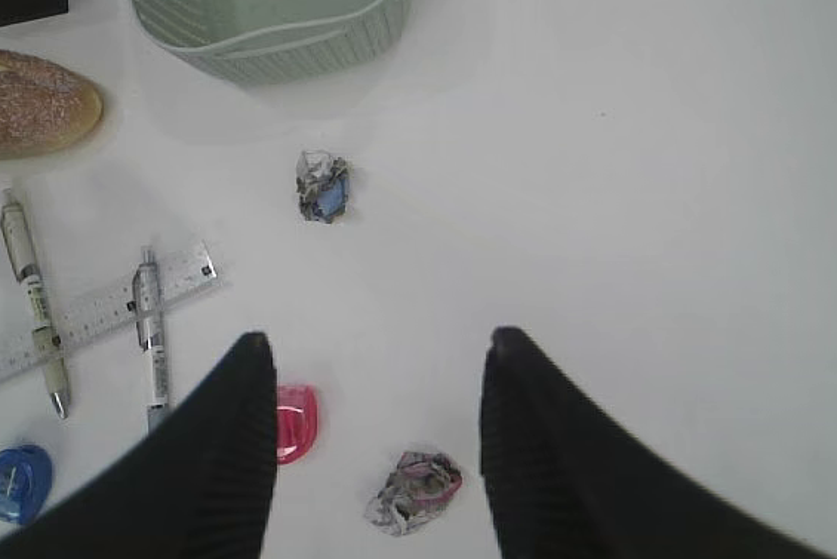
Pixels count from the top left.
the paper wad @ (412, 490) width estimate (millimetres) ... 34
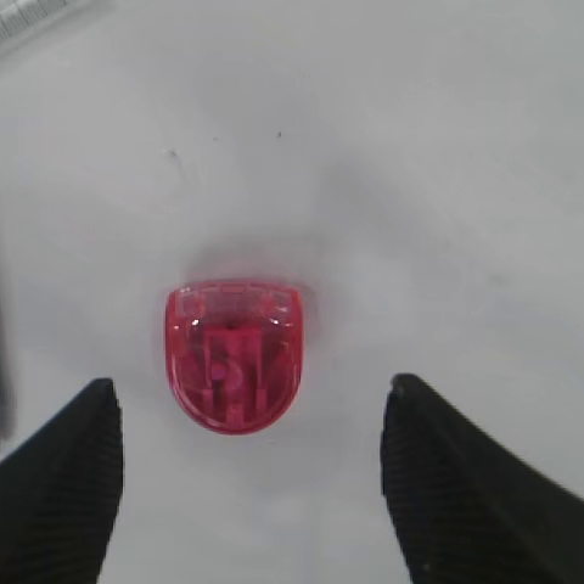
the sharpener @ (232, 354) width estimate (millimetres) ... 36
